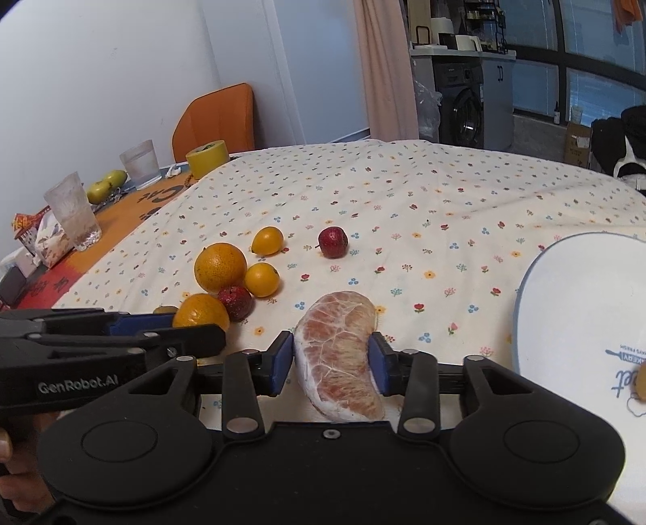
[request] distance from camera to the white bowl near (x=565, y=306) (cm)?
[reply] That's 14.0 centimeters.
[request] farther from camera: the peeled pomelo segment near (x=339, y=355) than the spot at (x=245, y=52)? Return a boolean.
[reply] false
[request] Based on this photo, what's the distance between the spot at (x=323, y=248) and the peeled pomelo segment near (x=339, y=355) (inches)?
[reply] Around 5.1 inches.
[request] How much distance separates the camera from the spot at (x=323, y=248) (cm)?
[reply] The camera is 24.1 centimeters from the spot at (x=323, y=248).
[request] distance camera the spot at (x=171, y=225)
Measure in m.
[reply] It's 0.335 meters away.
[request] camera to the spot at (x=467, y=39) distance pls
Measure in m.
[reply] 1.324 meters from the camera.
